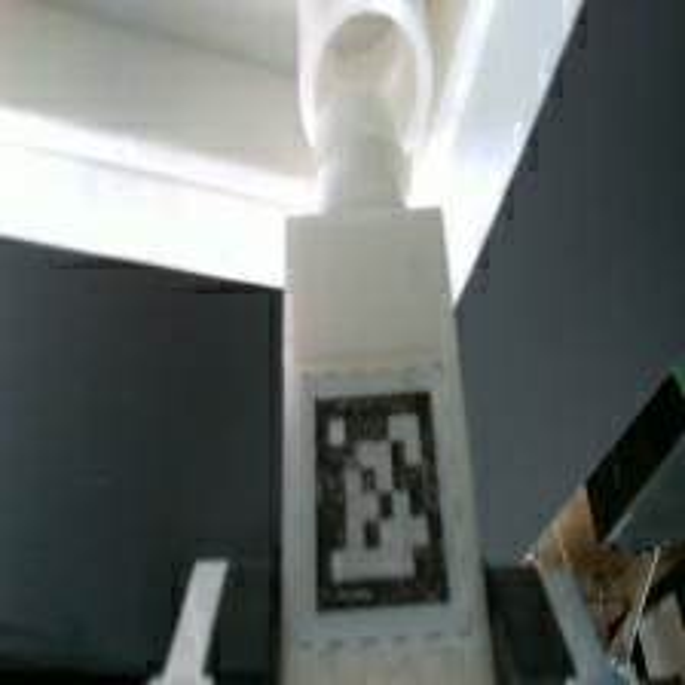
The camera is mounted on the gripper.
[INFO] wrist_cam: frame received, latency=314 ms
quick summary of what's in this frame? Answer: A white post with a black-and-white fiducial marker is lined up with a round white socket at the corner of a white part, over a dark surface.
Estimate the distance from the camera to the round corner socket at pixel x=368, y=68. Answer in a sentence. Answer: That's 13.3 centimetres.
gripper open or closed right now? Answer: Open, fingers apart.
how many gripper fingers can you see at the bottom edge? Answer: Two fingers are visible.
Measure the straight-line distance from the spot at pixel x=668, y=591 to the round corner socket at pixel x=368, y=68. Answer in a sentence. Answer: I get 199.4 centimetres.
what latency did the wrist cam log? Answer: 314 ms
